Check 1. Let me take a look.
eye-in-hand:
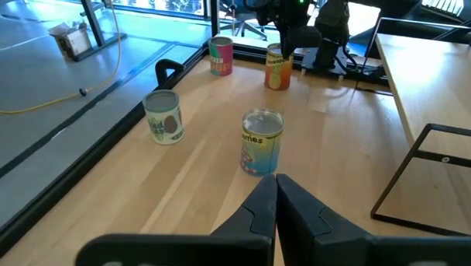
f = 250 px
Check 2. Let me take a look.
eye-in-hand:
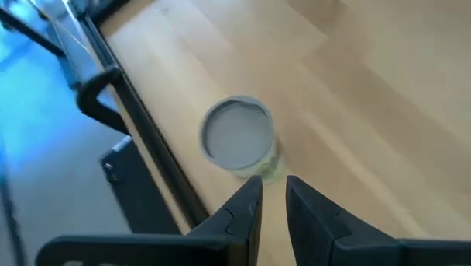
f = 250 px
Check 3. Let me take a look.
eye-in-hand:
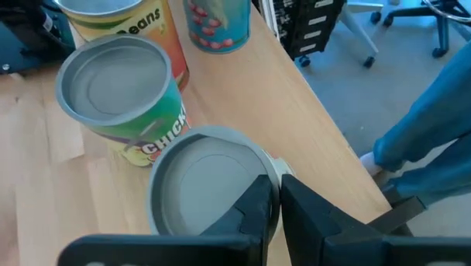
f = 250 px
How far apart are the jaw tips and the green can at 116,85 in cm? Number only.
11.2
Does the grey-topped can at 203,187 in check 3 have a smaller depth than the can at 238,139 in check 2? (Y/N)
Y
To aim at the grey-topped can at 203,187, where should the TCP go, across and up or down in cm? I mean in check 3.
left: 3.2 and down: 0.4
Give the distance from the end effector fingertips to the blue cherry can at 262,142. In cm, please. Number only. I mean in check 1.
27.8
